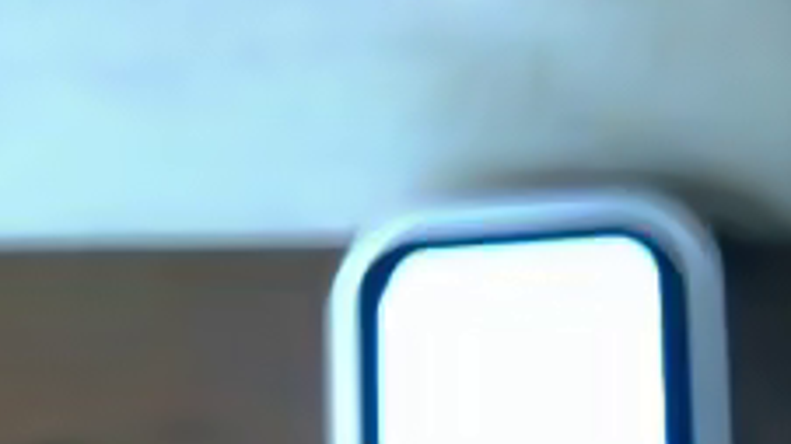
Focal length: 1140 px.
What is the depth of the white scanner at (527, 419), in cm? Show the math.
True size ≈ 8.7 cm
Edge pixels: (326, 427), (728, 413)
Apparent size = sqrt((728 - 326)^2 + (427 - 413)^2) = 402 px
Distance from the camera = focal length * true size / apparent size = 1140 * 8.7 / 402 = 24.7 cm
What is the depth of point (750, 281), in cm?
33.3
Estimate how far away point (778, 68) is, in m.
0.263
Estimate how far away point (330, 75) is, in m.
0.294
